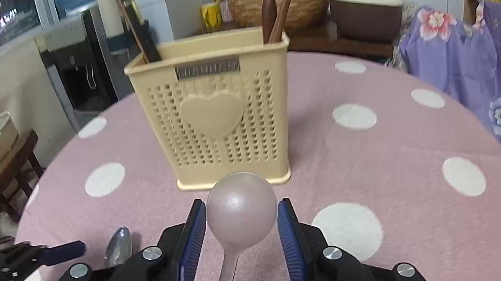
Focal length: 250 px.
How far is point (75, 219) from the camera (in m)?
0.269
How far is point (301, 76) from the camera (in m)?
0.487
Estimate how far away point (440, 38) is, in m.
0.511
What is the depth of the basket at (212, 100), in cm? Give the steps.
True size ~ 13.0 cm
Edge pixels: (146, 115), (286, 104)
Apparent size = sqrt((286 - 146)**2 + (115 - 104)**2) = 140 px
Depth = focal length * true size / apparent size = 250 * 13.0 / 140 = 23.2 cm
